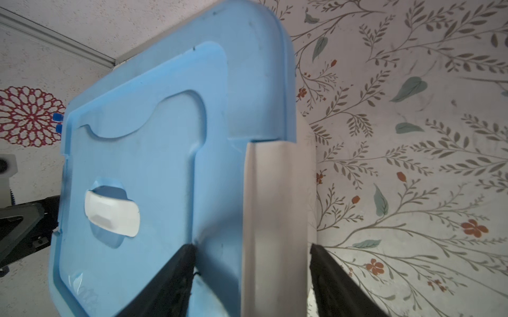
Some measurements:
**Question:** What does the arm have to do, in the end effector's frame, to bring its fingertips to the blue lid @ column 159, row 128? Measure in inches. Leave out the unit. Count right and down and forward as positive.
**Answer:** [-2.4, -1.9, 2.1]

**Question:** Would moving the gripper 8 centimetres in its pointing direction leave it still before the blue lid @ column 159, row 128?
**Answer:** No.

